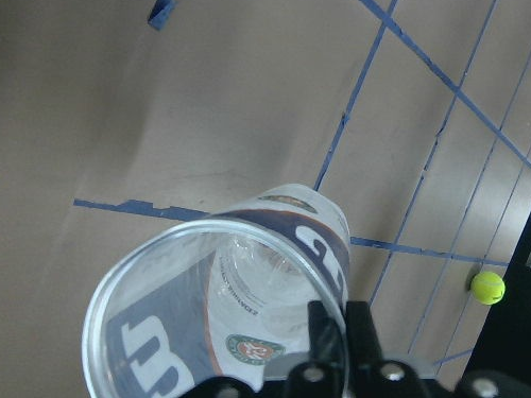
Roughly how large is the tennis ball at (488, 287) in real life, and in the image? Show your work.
True span ≈ 7.1 cm
Endpoints: (476, 299), (500, 276)
Apparent span = sqrt((500 - 476)^2 + (299 - 276)^2) = 33 px
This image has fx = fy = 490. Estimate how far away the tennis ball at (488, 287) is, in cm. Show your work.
Depth = focal length * true span / apparent span = 490 * 7.1 / 33 = 105.4 cm
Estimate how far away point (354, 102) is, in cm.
51.2
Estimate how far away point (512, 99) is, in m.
0.877
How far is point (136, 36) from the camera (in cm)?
30.9
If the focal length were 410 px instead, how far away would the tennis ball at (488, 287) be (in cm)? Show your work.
Depth = focal length * true span / apparent span = 410 * 7.1 / 33 = 88.2 cm
